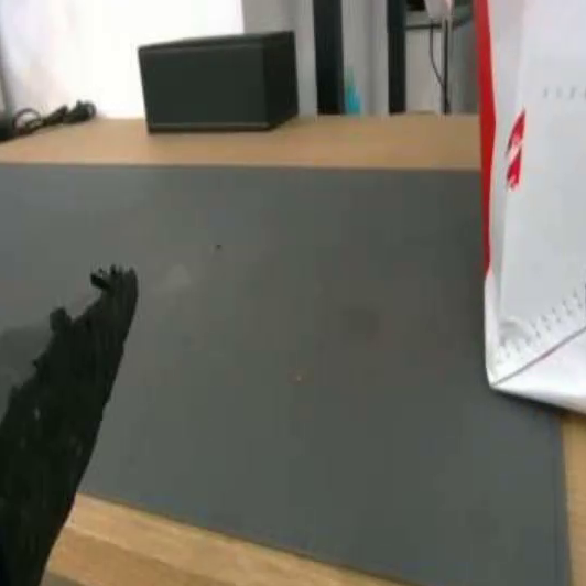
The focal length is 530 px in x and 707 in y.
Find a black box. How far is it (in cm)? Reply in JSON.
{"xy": [217, 82], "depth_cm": 75.0}
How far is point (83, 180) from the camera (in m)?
0.623
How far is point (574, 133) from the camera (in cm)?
19.7
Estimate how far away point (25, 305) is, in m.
0.368
